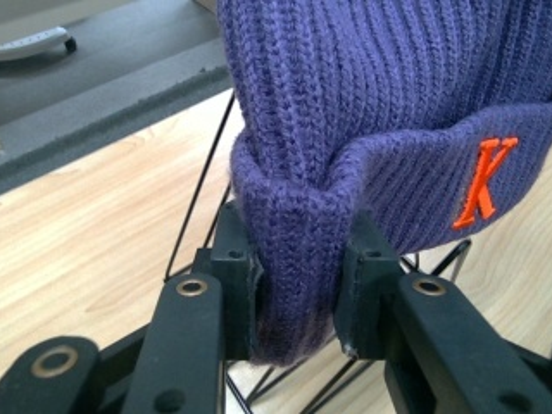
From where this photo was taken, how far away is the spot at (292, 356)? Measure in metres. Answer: Approx. 0.095 m.
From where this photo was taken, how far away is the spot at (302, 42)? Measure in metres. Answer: Approx. 0.070 m.
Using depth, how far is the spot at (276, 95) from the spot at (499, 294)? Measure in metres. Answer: Approx. 0.342 m.
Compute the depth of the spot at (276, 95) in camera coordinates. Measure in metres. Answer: Approx. 0.071 m.
